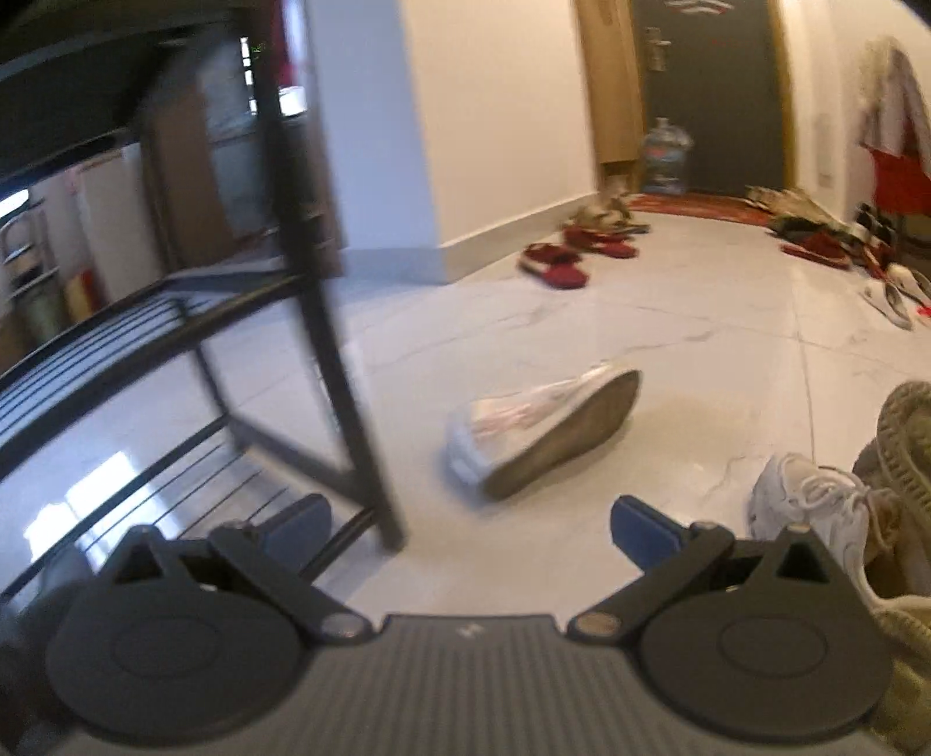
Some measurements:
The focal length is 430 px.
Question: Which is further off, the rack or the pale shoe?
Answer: The pale shoe.

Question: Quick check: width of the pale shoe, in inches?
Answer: 3.2 inches.

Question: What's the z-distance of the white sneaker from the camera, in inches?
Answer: 9.7 inches.

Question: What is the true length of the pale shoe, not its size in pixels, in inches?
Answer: 9.1 inches.

